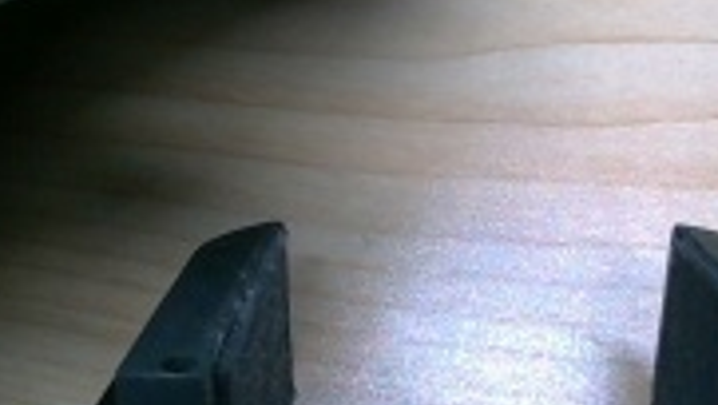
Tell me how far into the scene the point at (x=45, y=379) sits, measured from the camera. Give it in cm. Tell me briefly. The point at (x=45, y=379) is at a depth of 11.1 cm.
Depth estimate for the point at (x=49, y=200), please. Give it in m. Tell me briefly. The distance between the lens and the point at (x=49, y=200) is 0.126 m.
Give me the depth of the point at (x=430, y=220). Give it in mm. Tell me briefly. The point at (x=430, y=220) has a depth from the camera of 122 mm.
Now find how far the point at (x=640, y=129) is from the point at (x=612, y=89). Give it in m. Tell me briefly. Straight-line distance, the point at (x=612, y=89) to the point at (x=640, y=129): 0.008 m.
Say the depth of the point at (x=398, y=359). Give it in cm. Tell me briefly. The z-distance from the camera to the point at (x=398, y=359) is 11.2 cm.
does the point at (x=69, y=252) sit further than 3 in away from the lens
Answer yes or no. yes
